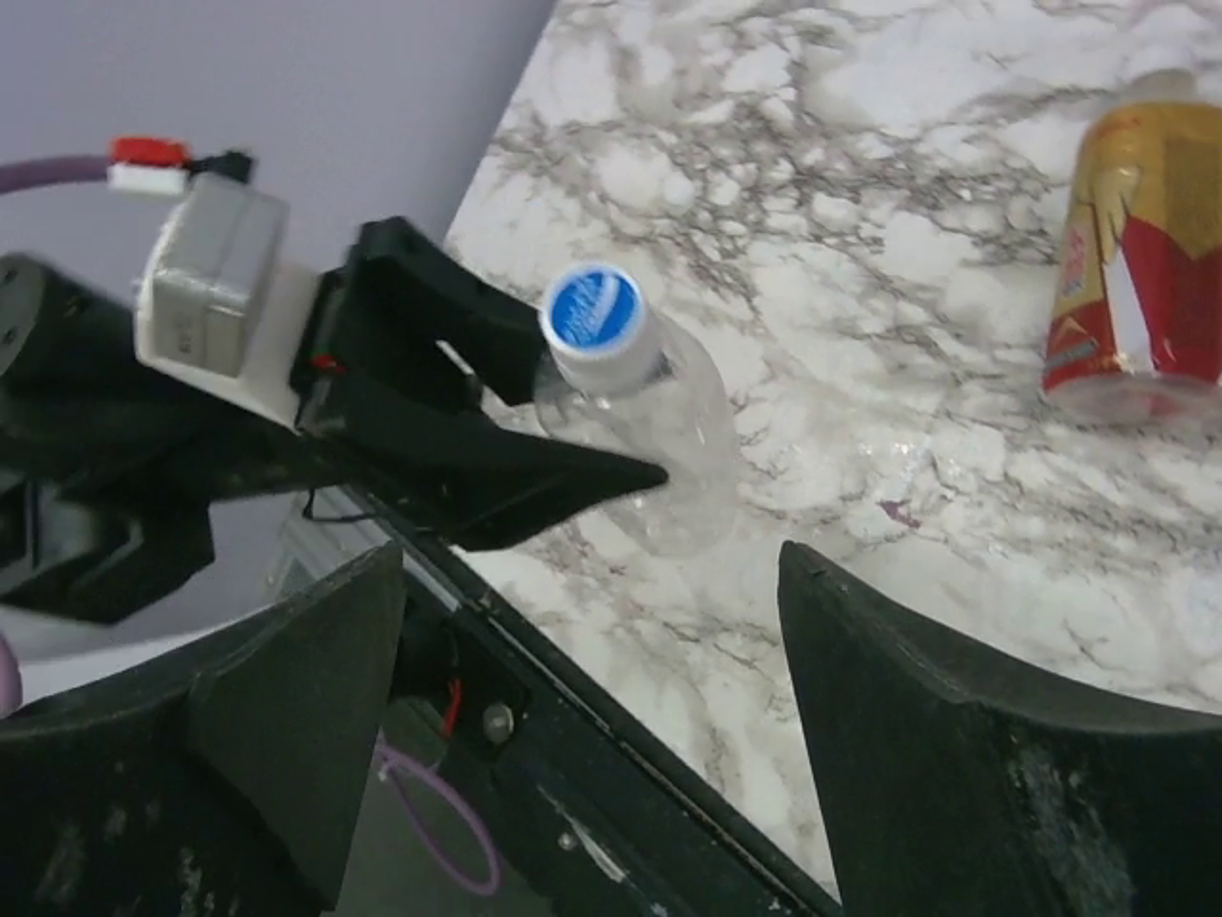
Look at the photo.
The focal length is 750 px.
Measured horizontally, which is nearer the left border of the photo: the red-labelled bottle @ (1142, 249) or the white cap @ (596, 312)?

the white cap

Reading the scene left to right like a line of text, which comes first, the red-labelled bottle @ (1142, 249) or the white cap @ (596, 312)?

the white cap

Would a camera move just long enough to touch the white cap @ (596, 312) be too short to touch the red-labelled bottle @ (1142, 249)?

yes

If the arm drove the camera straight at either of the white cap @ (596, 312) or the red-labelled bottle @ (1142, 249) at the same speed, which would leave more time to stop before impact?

the red-labelled bottle

